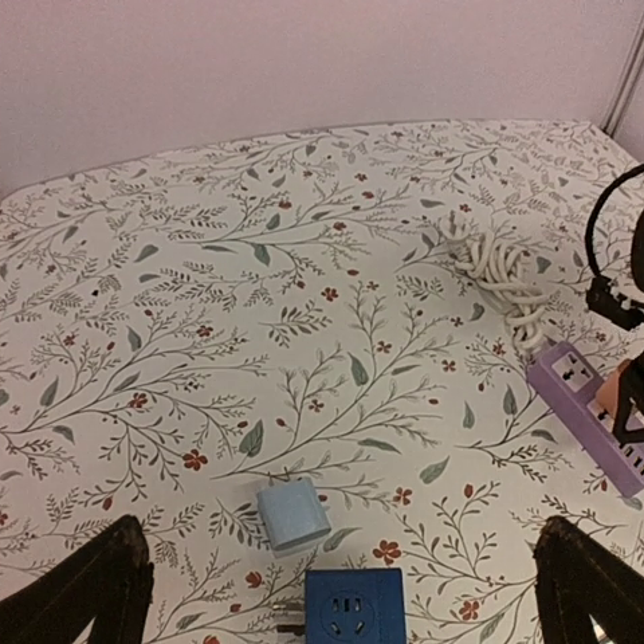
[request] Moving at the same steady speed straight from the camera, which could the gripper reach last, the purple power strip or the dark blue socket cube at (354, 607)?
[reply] The purple power strip.
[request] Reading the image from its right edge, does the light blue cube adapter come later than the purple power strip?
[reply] Yes.
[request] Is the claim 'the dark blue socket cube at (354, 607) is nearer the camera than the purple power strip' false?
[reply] No.
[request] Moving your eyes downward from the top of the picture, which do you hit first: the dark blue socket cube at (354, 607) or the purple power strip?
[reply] The purple power strip.
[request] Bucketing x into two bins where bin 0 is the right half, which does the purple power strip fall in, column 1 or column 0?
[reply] Column 0.
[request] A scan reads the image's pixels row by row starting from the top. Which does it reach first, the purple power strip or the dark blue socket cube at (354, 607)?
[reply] The purple power strip.
